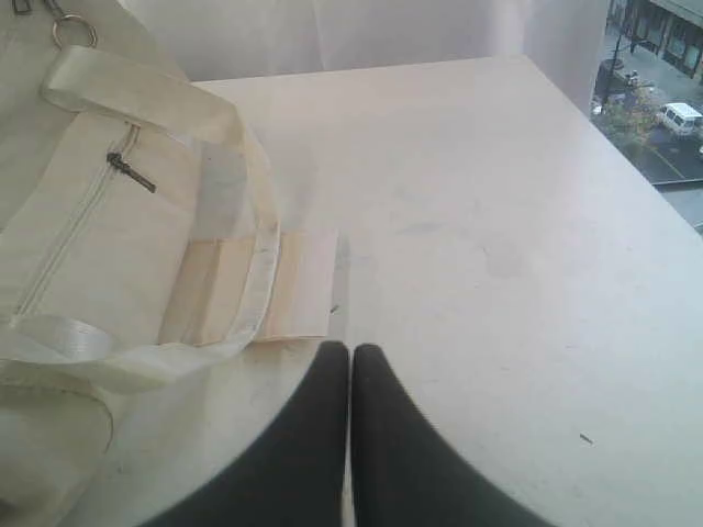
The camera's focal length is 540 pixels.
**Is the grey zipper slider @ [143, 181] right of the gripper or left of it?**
Going by the photo, left.

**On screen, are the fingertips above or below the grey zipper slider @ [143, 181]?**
The fingertips appear below the grey zipper slider @ [143, 181] in the photo.

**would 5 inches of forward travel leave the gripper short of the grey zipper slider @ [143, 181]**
yep

